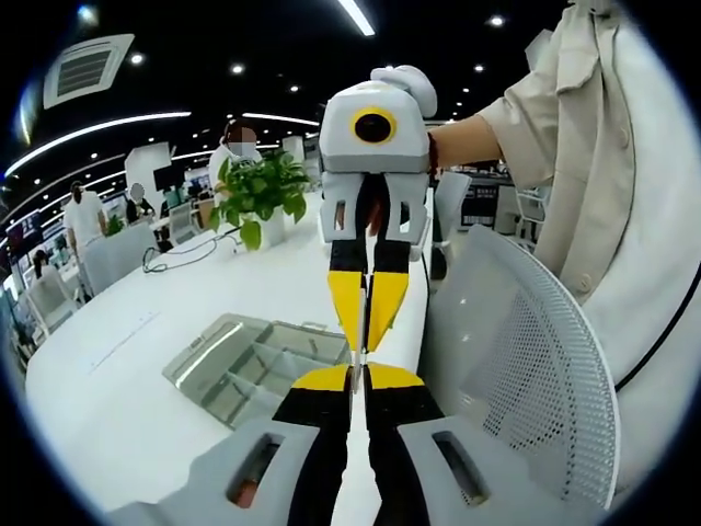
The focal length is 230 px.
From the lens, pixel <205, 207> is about 3.57 m away.
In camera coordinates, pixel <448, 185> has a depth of 1.36 m.
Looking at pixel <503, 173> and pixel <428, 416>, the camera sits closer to pixel <428, 416>.
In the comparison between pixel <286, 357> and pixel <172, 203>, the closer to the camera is pixel <286, 357>.
